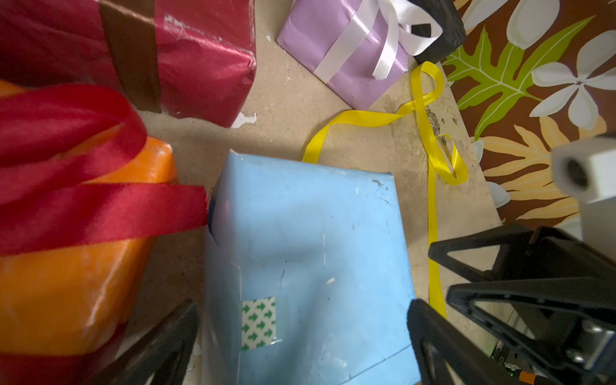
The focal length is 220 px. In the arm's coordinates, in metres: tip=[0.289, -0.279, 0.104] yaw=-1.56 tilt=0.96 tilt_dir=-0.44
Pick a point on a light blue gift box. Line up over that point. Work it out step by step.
Light blue gift box: pixel (306, 243)
Where the gripper would land: (293, 309)
Gap right in the image ≈ 0.007 m
Gap up in the image ≈ 0.030 m
Image right, in the arm's axes = (cos(yaw), sin(yaw)) = (cos(-1.56), sin(-1.56)) = (0.011, -1.000)
Image up, in the arm's axes = (-sin(yaw), cos(yaw)) = (1.000, 0.011)
Move = gap right * image right + gap up * image up = 0.007 * (0.011, -1.000) + 0.030 * (1.000, 0.011) = (0.030, -0.007) m
Goal = tip + move = (0.289, -0.279) + (0.030, -0.007) = (0.319, -0.286) m
Length of the move = sqrt(0.030^2 + (-0.007)^2) = 0.031 m
Lined up before moving (within 0.02 m)? 0.031 >= 0.02, so no
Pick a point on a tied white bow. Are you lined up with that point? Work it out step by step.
Tied white bow: pixel (403, 13)
Where the gripper would land: (293, 309)
Gap right in the image ≈ 0.114 m
Gap up in the image ≈ 0.263 m
Image right, in the arm's axes = (cos(yaw), sin(yaw)) = (cos(-1.56), sin(-1.56)) = (0.011, -1.000)
Image up, in the arm's axes = (-sin(yaw), cos(yaw)) = (1.000, 0.011)
Move = gap right * image right + gap up * image up = 0.114 * (0.011, -1.000) + 0.263 * (1.000, 0.011) = (0.264, -0.111) m
Goal = tip + move = (0.289, -0.279) + (0.264, -0.111) = (0.553, -0.390) m
Length of the move = sqrt(0.264^2 + (-0.111)^2) = 0.286 m
Lined up (within 0.02 m)? 0.286 >= 0.02, so no
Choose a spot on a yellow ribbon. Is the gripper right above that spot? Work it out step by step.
Yellow ribbon: pixel (360, 118)
Where the gripper would land: (293, 309)
Gap right in the image ≈ 0.132 m
Gap up in the image ≈ 0.202 m
Image right, in the arm's axes = (cos(yaw), sin(yaw)) = (cos(-1.56), sin(-1.56)) = (0.011, -1.000)
Image up, in the arm's axes = (-sin(yaw), cos(yaw)) = (1.000, 0.011)
Move = gap right * image right + gap up * image up = 0.132 * (0.011, -1.000) + 0.202 * (1.000, 0.011) = (0.203, -0.130) m
Goal = tip + move = (0.289, -0.279) + (0.203, -0.130) = (0.492, -0.409) m
Length of the move = sqrt(0.203^2 + (-0.130)^2) = 0.241 m
Lined up (within 0.02 m)? 0.241 >= 0.02, so no
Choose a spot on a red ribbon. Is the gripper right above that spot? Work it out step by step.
Red ribbon: pixel (56, 213)
Where the gripper would land: (293, 309)
Gap right in the image ≈ -0.089 m
Gap up in the image ≈ 0.031 m
Image right, in the arm's axes = (cos(yaw), sin(yaw)) = (cos(-1.56), sin(-1.56)) = (0.011, -1.000)
Image up, in the arm's axes = (-sin(yaw), cos(yaw)) = (1.000, 0.011)
Move = gap right * image right + gap up * image up = -0.089 * (0.011, -1.000) + 0.031 * (1.000, 0.011) = (0.030, 0.089) m
Goal = tip + move = (0.289, -0.279) + (0.030, 0.089) = (0.319, -0.190) m
Length of the move = sqrt(0.030^2 + 0.089^2) = 0.094 m
Lined up (within 0.02 m)? 0.094 >= 0.02, so no
